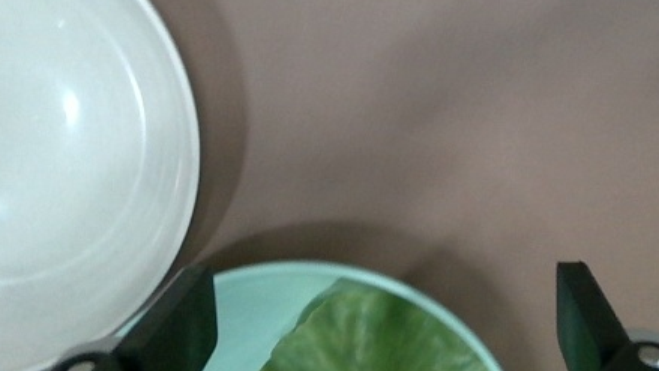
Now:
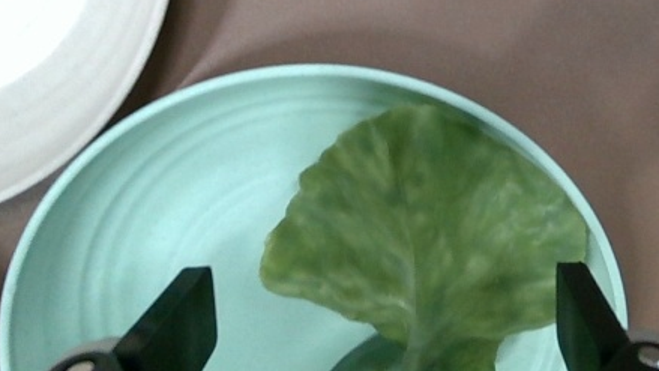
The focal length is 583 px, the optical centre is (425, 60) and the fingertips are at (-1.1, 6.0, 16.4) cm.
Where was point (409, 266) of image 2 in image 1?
out of view
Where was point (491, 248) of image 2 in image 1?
out of view
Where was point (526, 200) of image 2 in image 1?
[447, 353]
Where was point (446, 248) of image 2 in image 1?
out of view
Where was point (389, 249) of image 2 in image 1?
out of view
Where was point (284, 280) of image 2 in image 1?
out of view
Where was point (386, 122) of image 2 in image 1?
[343, 303]
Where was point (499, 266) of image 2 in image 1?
out of view
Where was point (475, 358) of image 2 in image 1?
out of view
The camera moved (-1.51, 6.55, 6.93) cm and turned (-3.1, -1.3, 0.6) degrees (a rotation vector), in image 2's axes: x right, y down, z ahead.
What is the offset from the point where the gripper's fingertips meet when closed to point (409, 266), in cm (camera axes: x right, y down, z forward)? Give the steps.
Match in image 1: out of view, so can't triangulate
Estimated depth ≈ 16.6 cm
Right of the camera = (x - centre x) × depth / focal length = (409 - 425) × 16.6 / 583 = -0.5 cm
Down from the camera = (y - centre y) × depth / focal length = (266 - 60) × 16.6 / 583 = 5.9 cm
Offset = (right, down, depth) - fingertips = (-0.5, 5.9, 16.6) - (-1.1, 6.0, 16.4) = (0.6, -0.1, 0.2) cm
Between the fingers? yes
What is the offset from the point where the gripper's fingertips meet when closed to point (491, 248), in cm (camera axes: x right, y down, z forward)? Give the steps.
Match in image 1: out of view, so can't triangulate
Estimated depth ≈ 17.2 cm
Right of the camera = (x - centre x) × depth / focal length = (491 - 425) × 17.2 / 583 = 1.9 cm
Down from the camera = (y - centre y) × depth / focal length = (248 - 60) × 17.2 / 583 = 5.5 cm
Offset = (right, down, depth) - fingertips = (1.9, 5.5, 17.2) - (-1.1, 6.0, 16.4) = (3.0, -0.5, 0.8) cm
Between the fingers? maybe
